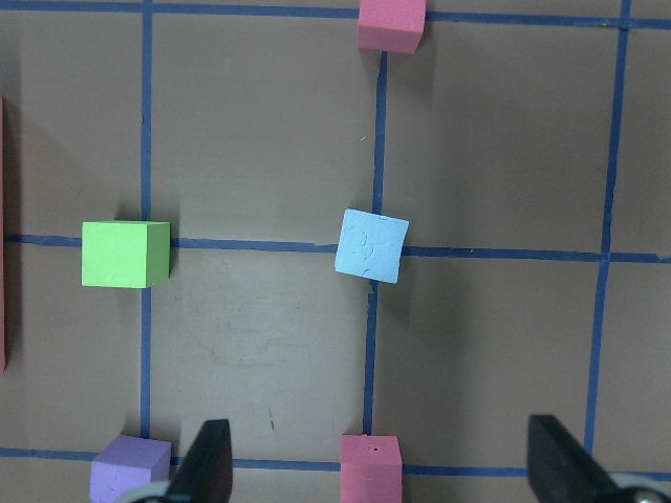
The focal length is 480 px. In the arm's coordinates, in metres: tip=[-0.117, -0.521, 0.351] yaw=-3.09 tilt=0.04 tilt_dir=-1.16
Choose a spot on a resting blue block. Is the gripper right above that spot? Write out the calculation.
Resting blue block: pixel (371, 238)
Spot straight below the gripper: (354, 283)
Offset right in the picture: about 0.016 m
Offset up in the picture: about 0.050 m
Picture right, in the arm's axes = (cos(yaw), sin(yaw)) = (cos(-3.09), sin(-3.09)) = (-0.999, -0.052)
Picture up, in the arm's axes = (-sin(yaw), cos(yaw)) = (0.052, -0.999)
Move = offset right * picture right + offset up * picture up = 0.016 * (-0.999, -0.052) + 0.050 * (0.052, -0.999) = (-0.013, -0.051) m
Goal = tip + move = (-0.117, -0.521) + (-0.013, -0.051) = (-0.130, -0.572) m
Distance to move = sqrt((-0.013)^2 + (-0.051)^2) = 0.053 m
Lined up (within 0.02 m)? 0.053 >= 0.02, so no
